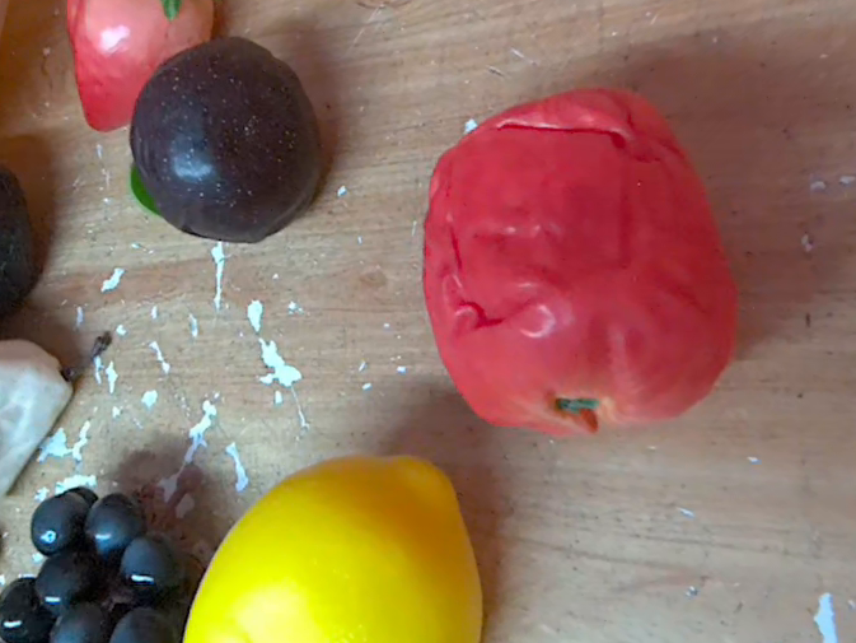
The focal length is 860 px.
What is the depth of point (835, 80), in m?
0.220
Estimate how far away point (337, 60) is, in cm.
30.8
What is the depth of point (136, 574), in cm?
24.7
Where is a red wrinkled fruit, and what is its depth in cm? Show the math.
Location: (583, 299)
Edge pixels: (428, 314), (714, 224)
Apparent span = sqrt((714 - 428)^2 + (314 - 224)^2) = 300 px
True span: about 6.4 cm
Distance = focal length * true span / apparent span = 860 * 6.4 / 300 = 18.3 cm
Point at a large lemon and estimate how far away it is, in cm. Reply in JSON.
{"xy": [337, 618], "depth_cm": 19.0}
